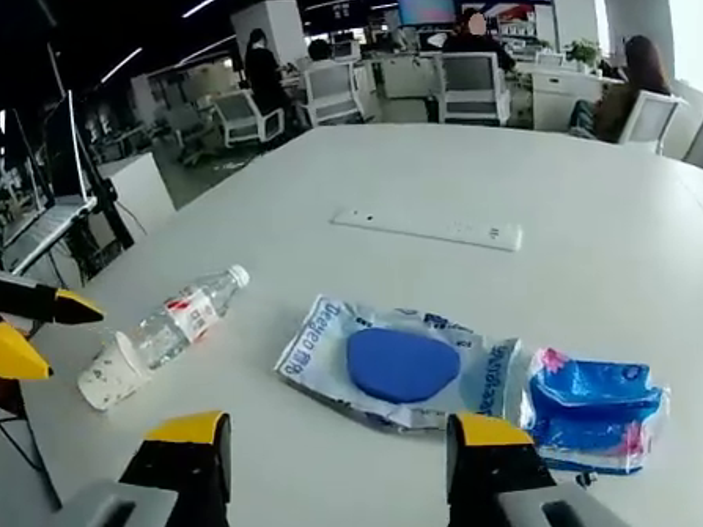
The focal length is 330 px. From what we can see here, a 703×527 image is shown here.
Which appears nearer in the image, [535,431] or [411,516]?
[411,516]

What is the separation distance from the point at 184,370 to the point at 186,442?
1.022 feet

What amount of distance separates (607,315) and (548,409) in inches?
6.48

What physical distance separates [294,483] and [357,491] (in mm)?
52

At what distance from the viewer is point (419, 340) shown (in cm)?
31.3

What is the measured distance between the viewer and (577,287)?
1.100 ft

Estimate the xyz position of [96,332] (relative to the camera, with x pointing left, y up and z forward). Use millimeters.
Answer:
(413, -113, 414)

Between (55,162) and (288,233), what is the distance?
66.7 centimetres

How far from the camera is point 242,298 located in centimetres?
43.0

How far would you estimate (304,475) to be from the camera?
22.9 cm

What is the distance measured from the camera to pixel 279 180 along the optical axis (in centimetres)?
77.0

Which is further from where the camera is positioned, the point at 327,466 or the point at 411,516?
the point at 327,466

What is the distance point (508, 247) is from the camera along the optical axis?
41.7 cm

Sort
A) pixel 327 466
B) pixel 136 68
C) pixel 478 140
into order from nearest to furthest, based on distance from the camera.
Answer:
pixel 327 466, pixel 478 140, pixel 136 68

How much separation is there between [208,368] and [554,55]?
447.2cm

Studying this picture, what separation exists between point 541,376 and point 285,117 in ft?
11.04

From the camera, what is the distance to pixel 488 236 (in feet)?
1.46

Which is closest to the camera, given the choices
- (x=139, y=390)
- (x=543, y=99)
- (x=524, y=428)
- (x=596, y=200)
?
(x=524, y=428)

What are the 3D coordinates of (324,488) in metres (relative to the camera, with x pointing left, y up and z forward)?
(0.019, -0.178, 0.218)

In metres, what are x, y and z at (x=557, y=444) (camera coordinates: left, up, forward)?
(-0.166, -0.142, 0.197)

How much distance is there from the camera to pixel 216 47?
4449 mm

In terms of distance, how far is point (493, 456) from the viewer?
0.07 meters
